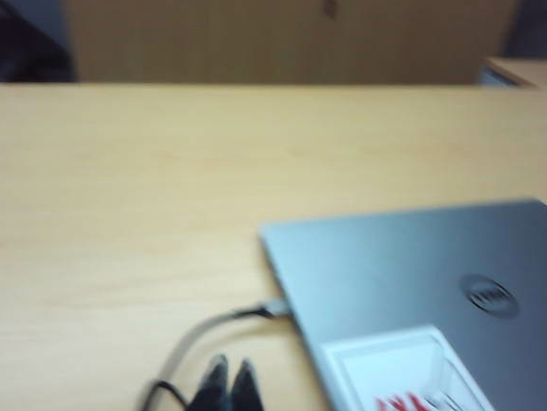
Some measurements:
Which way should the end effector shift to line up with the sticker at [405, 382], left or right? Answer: right
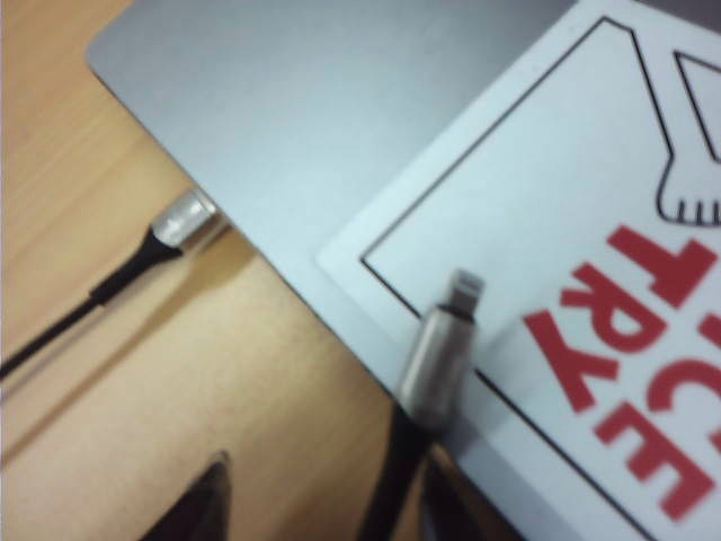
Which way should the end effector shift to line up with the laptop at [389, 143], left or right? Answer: right
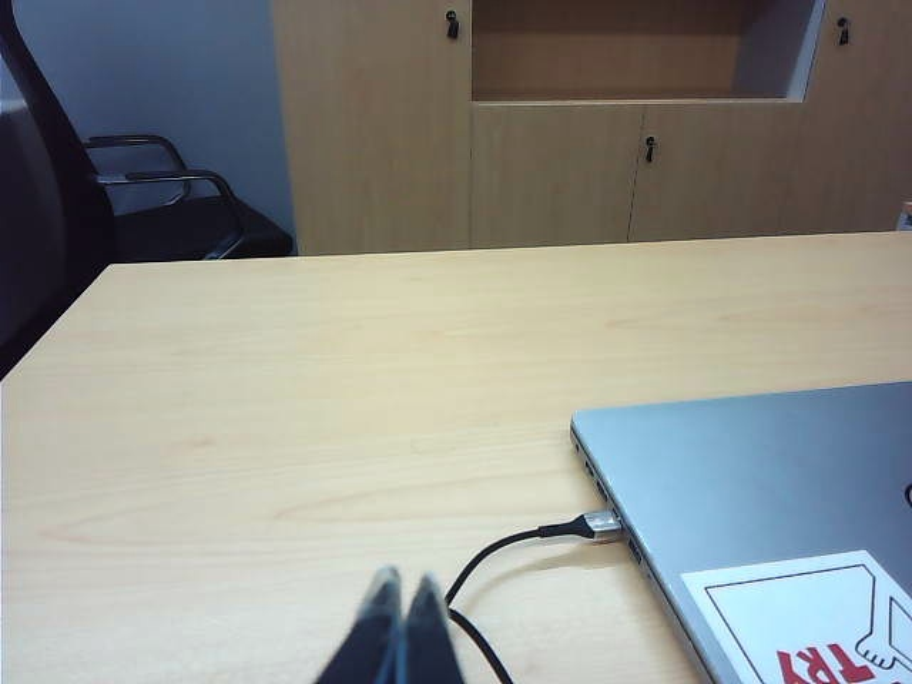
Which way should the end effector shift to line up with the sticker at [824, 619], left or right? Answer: right
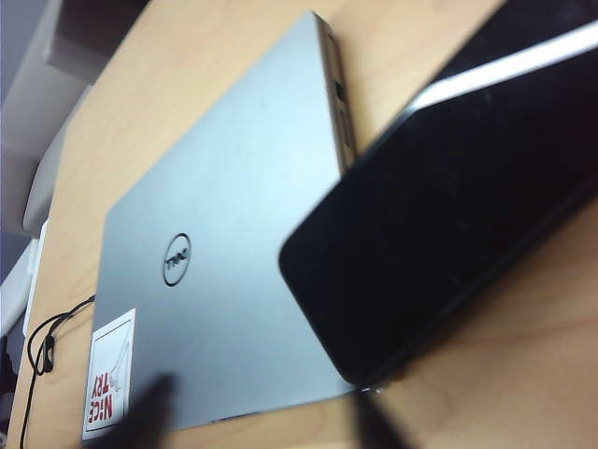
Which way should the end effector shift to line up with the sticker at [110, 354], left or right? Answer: left
